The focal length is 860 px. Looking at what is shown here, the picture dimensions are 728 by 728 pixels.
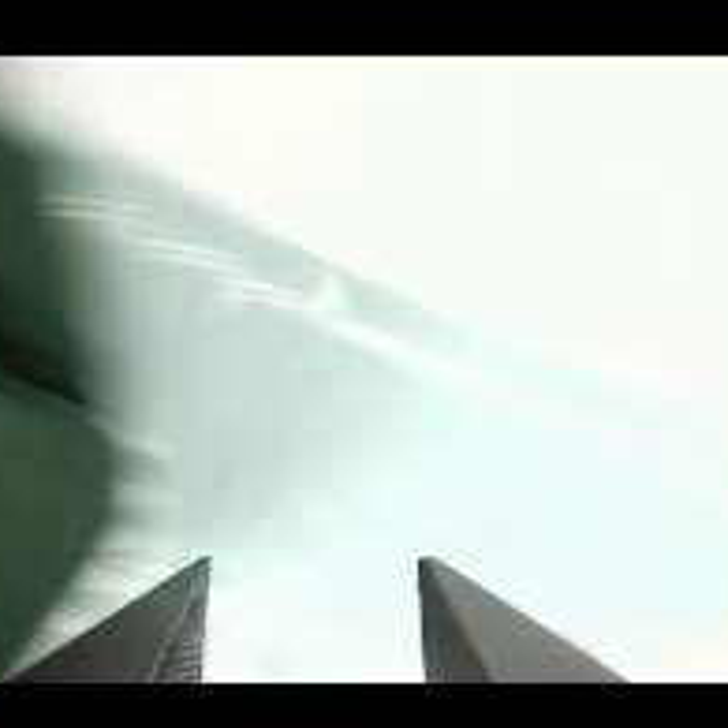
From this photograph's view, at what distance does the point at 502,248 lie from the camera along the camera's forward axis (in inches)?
12.67

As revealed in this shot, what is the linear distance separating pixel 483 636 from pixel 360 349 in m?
0.19

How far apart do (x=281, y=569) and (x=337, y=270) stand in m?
0.13

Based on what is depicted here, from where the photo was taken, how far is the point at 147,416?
0.33 metres

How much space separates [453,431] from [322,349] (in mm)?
64

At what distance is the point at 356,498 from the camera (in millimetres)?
351

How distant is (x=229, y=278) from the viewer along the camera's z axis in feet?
1.02

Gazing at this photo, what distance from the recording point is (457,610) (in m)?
0.16

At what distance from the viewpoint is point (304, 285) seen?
1.041 feet

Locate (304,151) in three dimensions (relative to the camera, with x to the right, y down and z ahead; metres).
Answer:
(-0.021, -0.073, 0.299)

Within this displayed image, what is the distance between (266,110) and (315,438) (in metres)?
0.12

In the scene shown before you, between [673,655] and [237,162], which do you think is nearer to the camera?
[237,162]

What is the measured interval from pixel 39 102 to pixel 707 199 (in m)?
0.24

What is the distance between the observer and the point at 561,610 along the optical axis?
0.38m

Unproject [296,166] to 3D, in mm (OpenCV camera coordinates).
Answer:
(-23, -69, 300)

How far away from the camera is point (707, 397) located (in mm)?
358

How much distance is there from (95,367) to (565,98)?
0.19 metres

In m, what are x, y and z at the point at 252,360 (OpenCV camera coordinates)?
(-0.043, -0.001, 0.325)

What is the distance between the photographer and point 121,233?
0.986 ft
